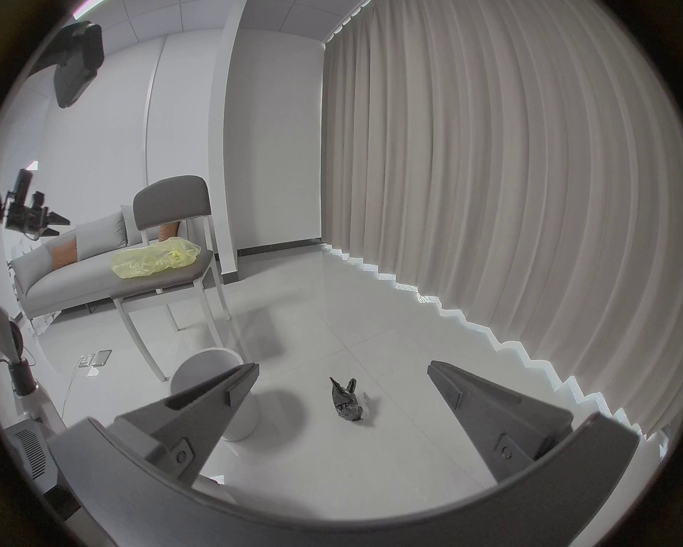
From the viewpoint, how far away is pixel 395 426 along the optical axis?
0.479 metres

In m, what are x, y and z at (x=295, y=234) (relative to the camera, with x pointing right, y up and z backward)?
(-0.588, 0.508, -2.285)

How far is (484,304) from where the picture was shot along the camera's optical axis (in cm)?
82.8

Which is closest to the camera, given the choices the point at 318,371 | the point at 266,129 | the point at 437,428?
the point at 437,428

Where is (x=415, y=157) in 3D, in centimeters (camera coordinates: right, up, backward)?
(47.4, 74.6, -102.2)

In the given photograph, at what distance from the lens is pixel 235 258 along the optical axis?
56.97 inches

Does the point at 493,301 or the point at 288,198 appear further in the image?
the point at 288,198

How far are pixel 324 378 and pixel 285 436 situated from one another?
26.3 cm

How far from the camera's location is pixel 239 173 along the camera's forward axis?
1687 mm

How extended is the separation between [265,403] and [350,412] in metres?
0.316

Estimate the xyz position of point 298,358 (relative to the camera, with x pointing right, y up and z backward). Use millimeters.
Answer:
(-192, -367, -758)

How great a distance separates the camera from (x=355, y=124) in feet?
4.567

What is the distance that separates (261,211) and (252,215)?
0.398ft

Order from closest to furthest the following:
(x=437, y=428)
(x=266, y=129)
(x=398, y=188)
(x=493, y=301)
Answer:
(x=437, y=428) → (x=493, y=301) → (x=398, y=188) → (x=266, y=129)

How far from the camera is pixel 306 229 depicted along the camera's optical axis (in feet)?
7.677

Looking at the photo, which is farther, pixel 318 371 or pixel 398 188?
pixel 398 188

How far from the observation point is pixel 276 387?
24.15 inches

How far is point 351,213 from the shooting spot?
67.69 inches

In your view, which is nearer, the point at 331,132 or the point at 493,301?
the point at 493,301

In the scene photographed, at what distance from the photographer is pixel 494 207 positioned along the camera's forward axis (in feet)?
2.360

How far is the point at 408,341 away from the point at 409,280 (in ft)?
1.913

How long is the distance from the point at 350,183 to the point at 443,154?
98.2cm

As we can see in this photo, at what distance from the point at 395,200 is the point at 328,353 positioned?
112.4 cm
